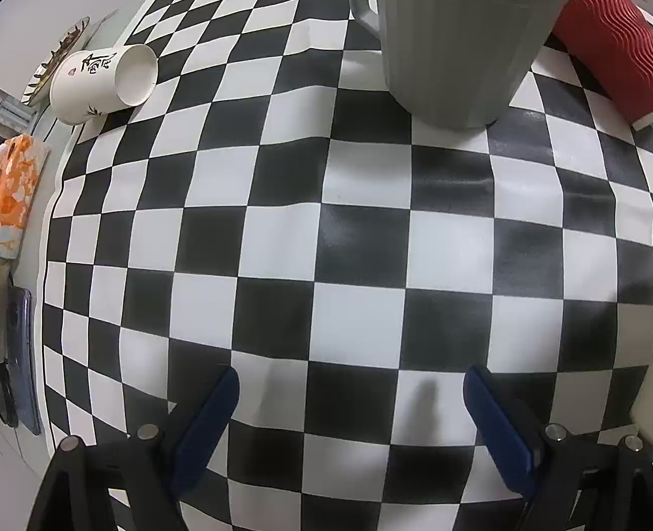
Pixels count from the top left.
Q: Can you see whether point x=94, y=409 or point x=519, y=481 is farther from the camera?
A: point x=94, y=409
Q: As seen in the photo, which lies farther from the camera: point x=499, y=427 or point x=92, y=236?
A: point x=92, y=236
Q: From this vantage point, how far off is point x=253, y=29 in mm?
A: 203 millimetres
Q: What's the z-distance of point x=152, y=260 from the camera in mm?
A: 184 millimetres
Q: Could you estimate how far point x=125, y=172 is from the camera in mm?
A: 201 millimetres
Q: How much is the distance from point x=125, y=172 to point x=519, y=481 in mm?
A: 288 millimetres
